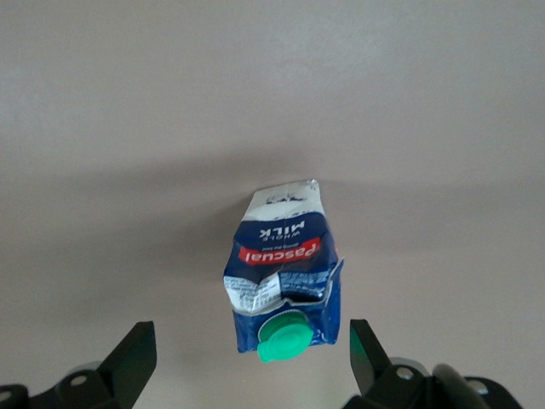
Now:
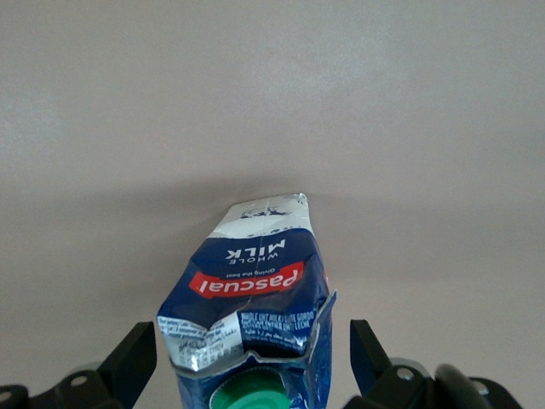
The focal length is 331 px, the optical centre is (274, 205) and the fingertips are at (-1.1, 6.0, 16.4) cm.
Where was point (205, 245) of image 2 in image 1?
[242, 227]
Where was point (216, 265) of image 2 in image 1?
[254, 241]
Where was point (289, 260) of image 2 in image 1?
[308, 236]
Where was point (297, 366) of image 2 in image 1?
[317, 308]
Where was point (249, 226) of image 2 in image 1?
[274, 210]
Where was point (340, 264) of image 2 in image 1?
[347, 238]
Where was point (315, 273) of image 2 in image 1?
[328, 245]
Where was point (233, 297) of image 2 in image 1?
[270, 264]
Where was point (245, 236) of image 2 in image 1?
[272, 219]
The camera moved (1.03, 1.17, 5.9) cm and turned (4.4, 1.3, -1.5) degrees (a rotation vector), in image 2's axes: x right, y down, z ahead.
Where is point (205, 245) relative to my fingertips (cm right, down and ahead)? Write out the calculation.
Match in image 1: (242, 227)
Lens distortion: small
With the camera's turn undone = (242, 227) rotated by (-4.4, -1.3, 1.5) degrees = (233, 252)
Disparity in x = 233 − 205 = 28 px
Pixels from centre = 233 − 274 = -41 px
Depth = (focal length × move right − pixels from centre × move ahead) / disparity = (331 × 1.03 − (-41) × 5.9) / 28 = (340.93 − (-241.9)) / 28 = 582.83 / 28 = 20.8 cm
Right of the camera = (x − centre x) × depth / focal length = (205 − 274) × 20.8 / 331 = -4.3 cm
Down from the camera = (y − centre y) × depth / focal length = (245 − 205) × 20.8 / 331 = 2.5 cm
Offset = (right, down, depth) − fingertips = (-4.3, 2.5, 20.8) − (-1.1, 6.0, 16.4) = (-3.2, -3.5, 4.4) cm
Between the fingers? no
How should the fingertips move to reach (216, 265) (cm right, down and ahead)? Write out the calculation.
Match in image 1: (254, 241)
Lens distortion: small
With the camera's turn undone = (254, 241) rotated by (-4.4, -1.3, 1.5) degrees = (245, 266)
Disparity in x = 245 − 216 = 29 px
Pixels from centre = 245 − 274 = -29 px
Depth = (focal length × move right − pixels from centre × move ahead) / disparity = (331 × 1.03 − (-29) × 5.9) / 29 = (340.93 − (-171.1)) / 29 = 512.03 / 29 = 17.7 cm
Right of the camera = (x − centre x) × depth / focal length = (216 − 274) × 17.7 / 331 = -3.1 cm
Down from the camera = (y − centre y) × depth / focal length = (265 − 205) × 17.7 / 331 = 3.2 cm
Offset = (right, down, depth) − fingertips = (-3.1, 3.2, 17.7) − (-1.1, 6.0, 16.4) = (-2.0, -2.8, 1.3) cm
Between the fingers? no
